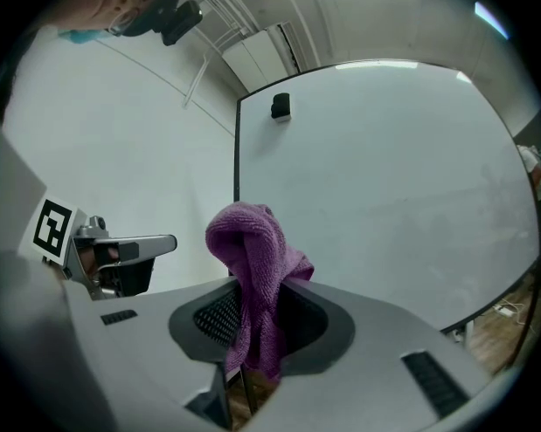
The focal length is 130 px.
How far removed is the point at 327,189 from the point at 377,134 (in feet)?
0.631

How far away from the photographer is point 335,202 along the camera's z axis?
10.18 inches

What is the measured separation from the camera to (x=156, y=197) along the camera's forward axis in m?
0.497

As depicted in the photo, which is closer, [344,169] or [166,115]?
[344,169]

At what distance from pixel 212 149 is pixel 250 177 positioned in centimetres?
75.7

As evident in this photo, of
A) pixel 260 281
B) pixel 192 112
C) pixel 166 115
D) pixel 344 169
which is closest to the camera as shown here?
pixel 260 281

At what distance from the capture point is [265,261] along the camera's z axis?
7.6 cm

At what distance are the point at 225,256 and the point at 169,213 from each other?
2.168 ft

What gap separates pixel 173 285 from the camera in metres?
0.494

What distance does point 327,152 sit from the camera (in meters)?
0.279

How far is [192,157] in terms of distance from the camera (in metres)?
0.709

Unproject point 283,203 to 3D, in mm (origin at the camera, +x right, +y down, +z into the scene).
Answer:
(31, -29, 305)

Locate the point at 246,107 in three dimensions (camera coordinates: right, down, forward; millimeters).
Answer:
(-94, -429, 428)

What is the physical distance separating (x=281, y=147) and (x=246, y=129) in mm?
175

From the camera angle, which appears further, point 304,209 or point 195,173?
point 195,173

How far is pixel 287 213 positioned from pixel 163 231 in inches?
22.83

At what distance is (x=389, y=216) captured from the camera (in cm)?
20.9

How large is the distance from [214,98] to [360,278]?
5.310ft

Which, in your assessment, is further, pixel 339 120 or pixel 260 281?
pixel 339 120

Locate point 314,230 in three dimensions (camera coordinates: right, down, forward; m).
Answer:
(0.091, 0.031, 0.267)

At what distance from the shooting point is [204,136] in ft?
2.655

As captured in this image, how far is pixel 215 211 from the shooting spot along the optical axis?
2.724 feet

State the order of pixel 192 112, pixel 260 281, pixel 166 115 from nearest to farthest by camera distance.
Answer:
1. pixel 260 281
2. pixel 166 115
3. pixel 192 112
